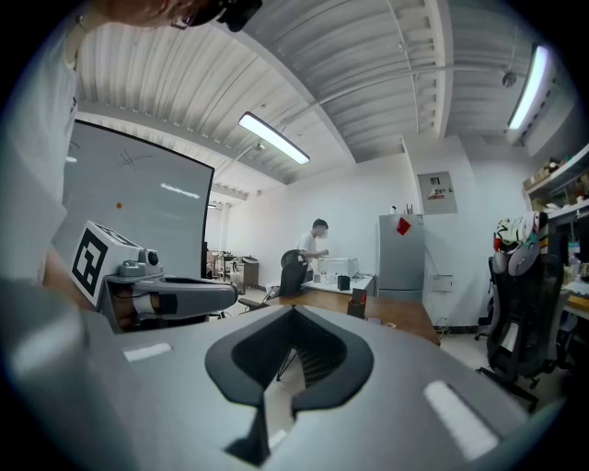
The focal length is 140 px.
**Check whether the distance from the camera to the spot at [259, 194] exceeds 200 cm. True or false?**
True

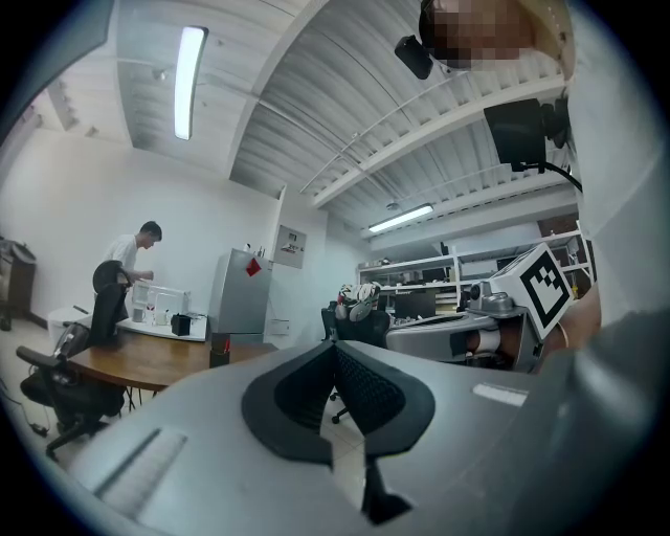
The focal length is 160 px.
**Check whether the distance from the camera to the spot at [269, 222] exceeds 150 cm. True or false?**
True

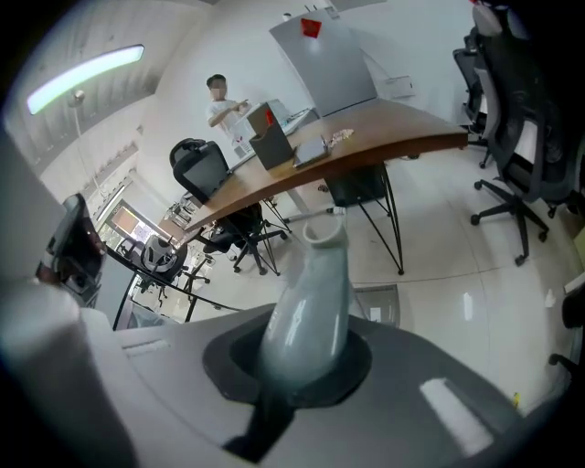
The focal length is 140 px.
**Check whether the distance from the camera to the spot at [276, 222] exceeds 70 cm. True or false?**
True

